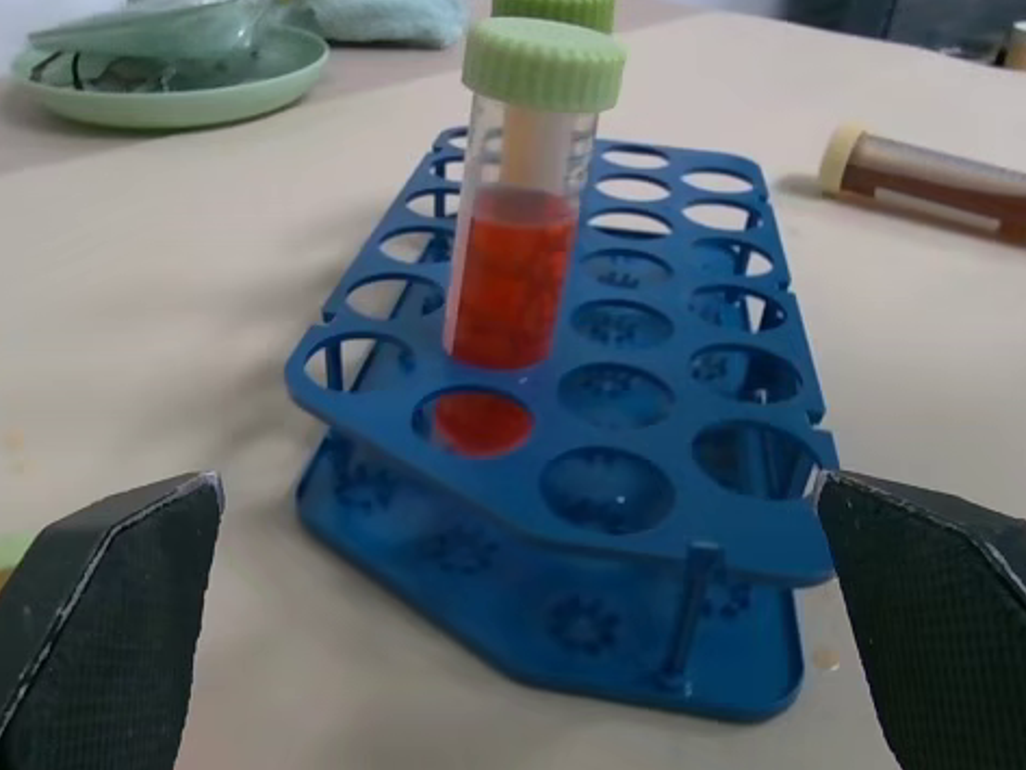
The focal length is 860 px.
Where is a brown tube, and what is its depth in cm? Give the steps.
Location: (1016, 207)
Endpoints: (948, 222), (965, 159)
Span in the image = √((965 − 948)² + (222 − 159)²) = 65 px
Actual span ≈ 2.9 cm
Distance = focal length × actual span ÷ span in the image = 860 × 2.9 ÷ 65 = 38.4 cm
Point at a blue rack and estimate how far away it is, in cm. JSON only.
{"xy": [621, 556], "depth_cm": 16.4}
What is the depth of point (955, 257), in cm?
37.5
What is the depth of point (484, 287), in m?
0.201
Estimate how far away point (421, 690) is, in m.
0.184
